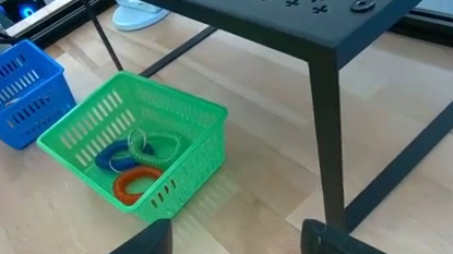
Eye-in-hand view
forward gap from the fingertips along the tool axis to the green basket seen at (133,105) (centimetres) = 28.5
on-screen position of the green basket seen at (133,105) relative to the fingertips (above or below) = above
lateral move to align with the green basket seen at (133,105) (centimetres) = left 9.1
